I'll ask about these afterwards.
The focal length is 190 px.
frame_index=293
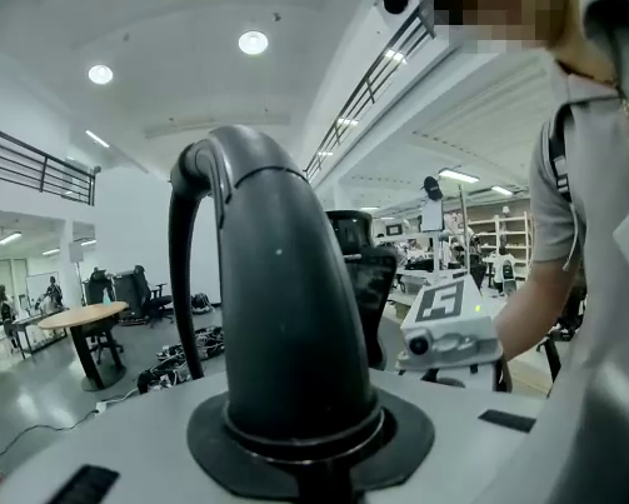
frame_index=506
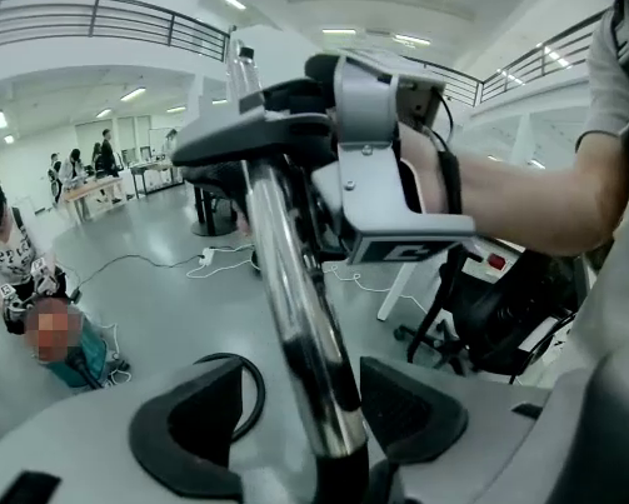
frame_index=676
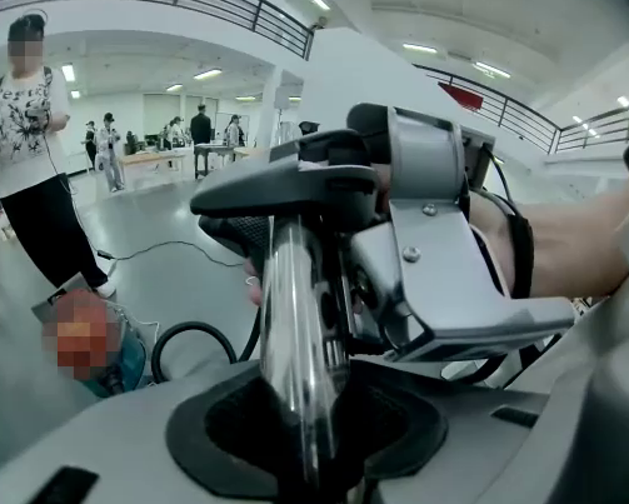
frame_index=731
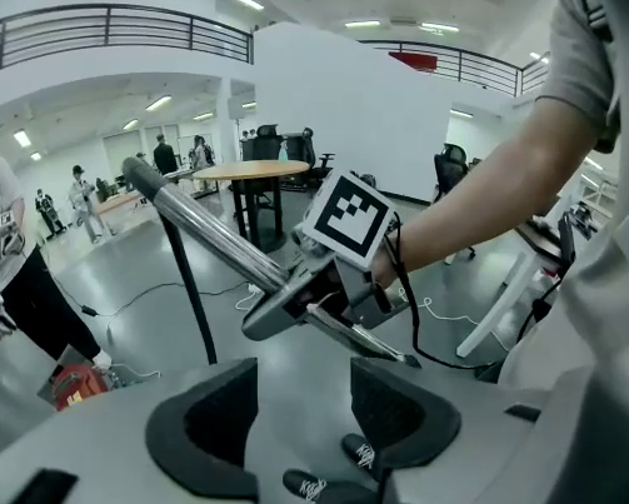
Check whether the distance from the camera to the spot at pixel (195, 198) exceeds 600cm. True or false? False
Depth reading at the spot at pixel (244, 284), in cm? About 136cm
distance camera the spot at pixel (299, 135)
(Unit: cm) About 304cm
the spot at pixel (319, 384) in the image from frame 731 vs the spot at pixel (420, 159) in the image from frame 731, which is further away The spot at pixel (420, 159) in the image from frame 731
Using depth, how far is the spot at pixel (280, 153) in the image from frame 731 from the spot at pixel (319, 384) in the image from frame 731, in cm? About 181cm
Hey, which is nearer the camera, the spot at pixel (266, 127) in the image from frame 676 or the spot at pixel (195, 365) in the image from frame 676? The spot at pixel (195, 365) in the image from frame 676
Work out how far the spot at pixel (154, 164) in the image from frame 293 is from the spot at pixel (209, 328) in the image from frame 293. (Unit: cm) About 739cm
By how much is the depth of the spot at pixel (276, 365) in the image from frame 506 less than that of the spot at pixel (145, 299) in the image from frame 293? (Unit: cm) 184cm
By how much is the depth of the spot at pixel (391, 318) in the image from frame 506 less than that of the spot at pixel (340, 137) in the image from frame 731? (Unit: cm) 216cm
